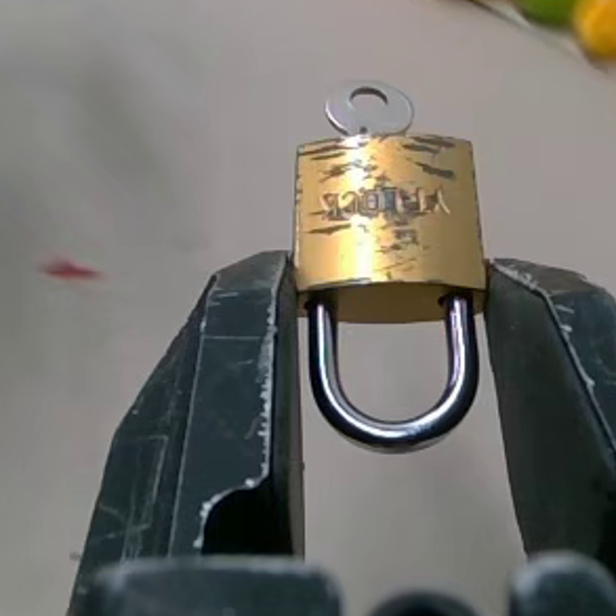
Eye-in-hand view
Determine the physical width of the brass padlock. I need it in centimeters. Don't use digits.
Two centimetres
How far is the brass padlock from me, looking through this camera? I need it in centimeters. Don't use digits.
Ten centimetres
